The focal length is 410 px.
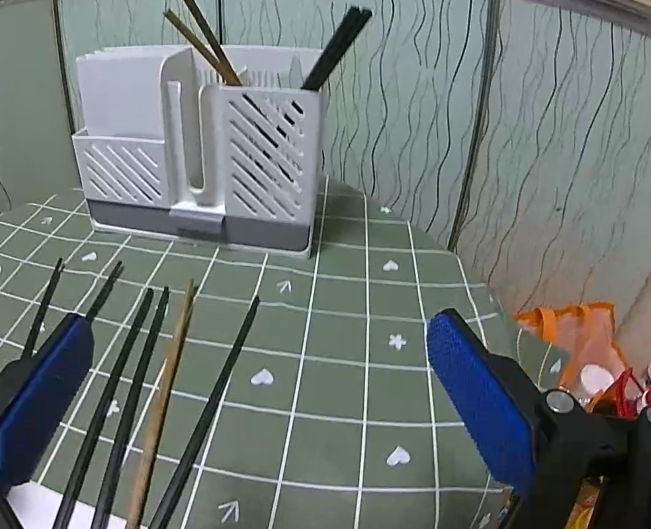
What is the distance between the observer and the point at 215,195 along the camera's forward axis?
370 millimetres

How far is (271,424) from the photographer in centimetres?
25.8

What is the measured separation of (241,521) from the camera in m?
0.20

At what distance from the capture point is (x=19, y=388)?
0.212ft

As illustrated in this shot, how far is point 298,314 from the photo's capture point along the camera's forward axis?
0.34 m

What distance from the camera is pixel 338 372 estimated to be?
0.976 feet

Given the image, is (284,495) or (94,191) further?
(94,191)

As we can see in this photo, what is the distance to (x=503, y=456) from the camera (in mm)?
74

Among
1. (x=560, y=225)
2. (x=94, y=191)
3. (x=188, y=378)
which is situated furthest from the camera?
(x=560, y=225)

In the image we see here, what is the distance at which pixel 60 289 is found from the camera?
12.62 inches

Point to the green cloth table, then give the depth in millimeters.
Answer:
[363, 380], 294 millimeters

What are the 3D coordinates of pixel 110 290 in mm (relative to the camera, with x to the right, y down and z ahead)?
(-187, 27, 329)

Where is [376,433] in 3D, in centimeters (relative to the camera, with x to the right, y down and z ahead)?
(3.7, 11.3, 26.0)

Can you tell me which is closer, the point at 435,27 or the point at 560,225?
the point at 435,27

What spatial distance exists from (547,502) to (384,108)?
25.28 inches

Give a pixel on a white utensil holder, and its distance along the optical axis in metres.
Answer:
(198,152), 0.346 metres

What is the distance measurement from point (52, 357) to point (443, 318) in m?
0.10

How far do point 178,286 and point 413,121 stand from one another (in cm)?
45.9

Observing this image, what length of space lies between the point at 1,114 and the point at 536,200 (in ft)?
3.46
